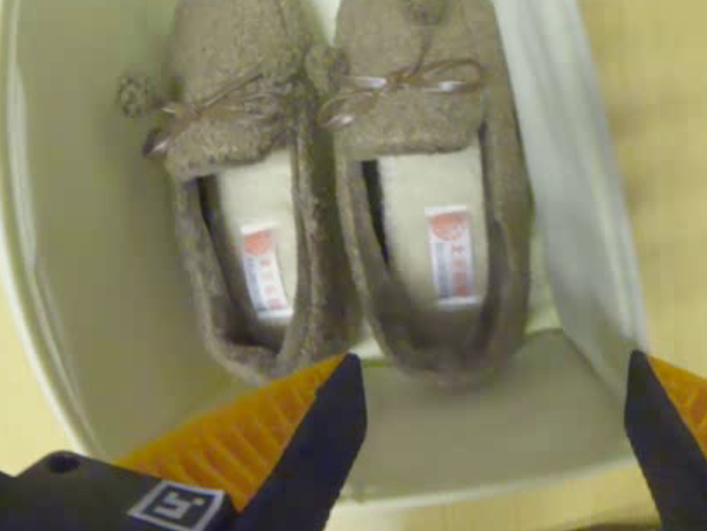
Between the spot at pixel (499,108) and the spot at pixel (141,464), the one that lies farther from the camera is the spot at pixel (499,108).
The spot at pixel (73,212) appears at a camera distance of 0.215 meters.
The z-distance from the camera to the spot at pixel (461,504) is 0.353 meters.
